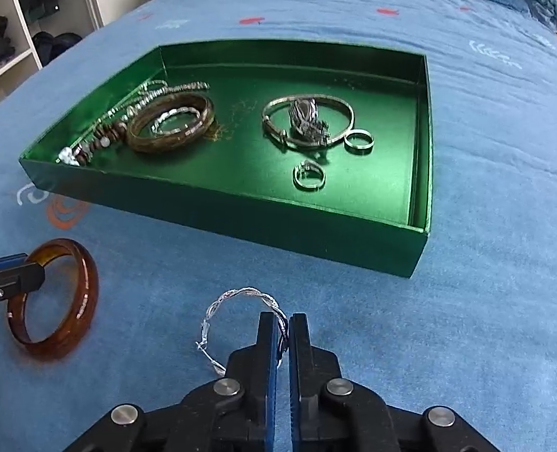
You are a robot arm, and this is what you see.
**How much distance separates the camera from the spot at (x=267, y=221) in centimetres? No need to be exact. Just the number.**
15

**Is the spot at (x=285, y=399) in excess of 9 cm from the lens?**
yes

**distance the spot at (x=151, y=344) and the spot at (x=387, y=290)
(in centimetres) No need to be exact. Just the number.**
11

**Say how far the spot at (x=9, y=302) is from the spot at (x=321, y=211). (in centimetres) No need to be exact. Just the number.**
19

**Find the distance between the spot at (x=387, y=290) and the camera. (in centimetres) No need to be exact. Just the number.**
15

**How far does the spot at (x=266, y=13) lie from the point of view of this shot in centimetres? No need to be exact. Just the number.**
50

**How far away does the spot at (x=151, y=344) sit from the point where this was shot in centimetres? No need to be exact. Just the number.**
14

**Give me the depth of the spot at (x=321, y=211). (in centimetres) No need to be exact. Just the number.**
14

